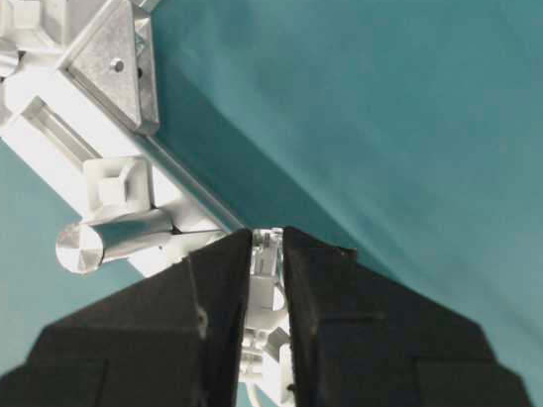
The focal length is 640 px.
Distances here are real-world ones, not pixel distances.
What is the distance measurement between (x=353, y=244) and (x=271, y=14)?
0.268ft

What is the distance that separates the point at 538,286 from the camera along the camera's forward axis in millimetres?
206

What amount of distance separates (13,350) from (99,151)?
0.294 feet

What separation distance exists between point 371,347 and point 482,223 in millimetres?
141

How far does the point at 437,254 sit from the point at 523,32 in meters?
0.08

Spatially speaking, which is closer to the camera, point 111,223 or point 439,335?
point 439,335

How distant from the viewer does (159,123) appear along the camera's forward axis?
0.718ft

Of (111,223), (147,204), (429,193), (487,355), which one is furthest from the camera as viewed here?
(429,193)

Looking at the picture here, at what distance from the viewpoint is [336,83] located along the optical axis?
215 mm

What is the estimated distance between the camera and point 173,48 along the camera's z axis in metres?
0.22

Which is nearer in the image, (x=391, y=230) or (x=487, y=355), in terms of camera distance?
(x=487, y=355)

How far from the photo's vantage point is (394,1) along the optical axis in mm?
211

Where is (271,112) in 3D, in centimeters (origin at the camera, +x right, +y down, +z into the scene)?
(0.0, -3.1, 21.9)

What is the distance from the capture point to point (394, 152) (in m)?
0.21

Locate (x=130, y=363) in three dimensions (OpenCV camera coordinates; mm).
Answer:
(-17, 19, 75)

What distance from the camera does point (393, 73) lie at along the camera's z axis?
212 millimetres

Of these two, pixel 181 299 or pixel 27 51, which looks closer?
pixel 181 299

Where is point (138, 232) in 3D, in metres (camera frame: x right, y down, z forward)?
(-0.034, 0.007, 0.165)

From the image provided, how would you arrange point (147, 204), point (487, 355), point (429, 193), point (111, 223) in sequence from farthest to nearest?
point (429, 193) → point (147, 204) → point (111, 223) → point (487, 355)

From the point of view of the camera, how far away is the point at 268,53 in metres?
0.22

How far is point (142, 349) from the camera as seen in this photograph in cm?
7.8

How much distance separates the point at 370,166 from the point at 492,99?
0.04m

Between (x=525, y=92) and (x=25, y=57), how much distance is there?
15.6 centimetres
